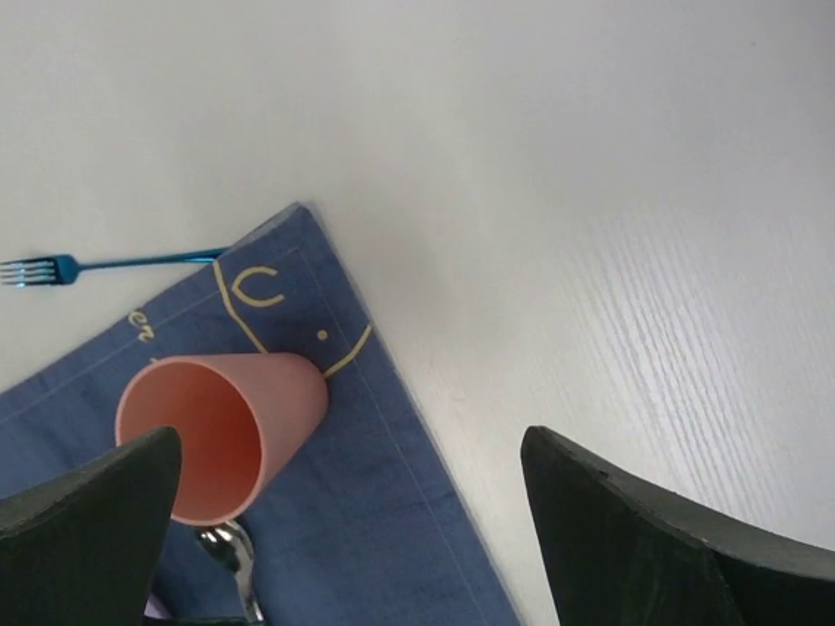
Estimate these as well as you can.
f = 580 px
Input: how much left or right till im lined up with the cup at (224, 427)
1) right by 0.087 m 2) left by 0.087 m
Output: 2) left by 0.087 m
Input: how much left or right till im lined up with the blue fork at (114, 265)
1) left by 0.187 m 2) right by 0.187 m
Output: 1) left by 0.187 m
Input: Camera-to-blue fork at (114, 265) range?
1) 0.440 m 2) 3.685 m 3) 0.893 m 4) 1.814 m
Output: 1) 0.440 m
